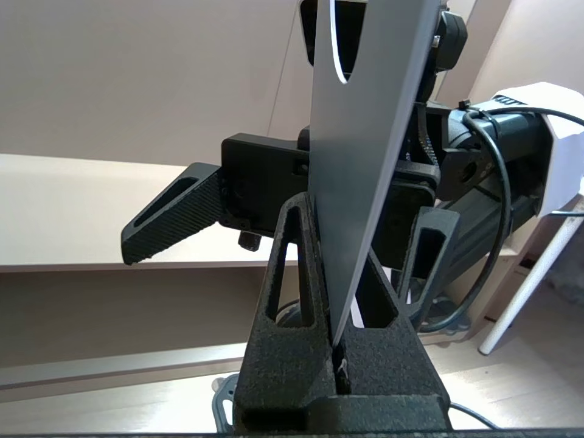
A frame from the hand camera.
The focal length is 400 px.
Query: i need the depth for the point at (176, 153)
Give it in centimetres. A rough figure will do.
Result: 107 cm
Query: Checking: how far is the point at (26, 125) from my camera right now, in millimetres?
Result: 892 mm
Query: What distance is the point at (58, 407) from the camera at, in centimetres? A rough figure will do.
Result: 81 cm
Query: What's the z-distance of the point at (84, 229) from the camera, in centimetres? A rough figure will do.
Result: 78 cm
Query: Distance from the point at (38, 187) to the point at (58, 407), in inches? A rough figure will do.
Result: 19 in
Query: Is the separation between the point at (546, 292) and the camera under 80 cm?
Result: No
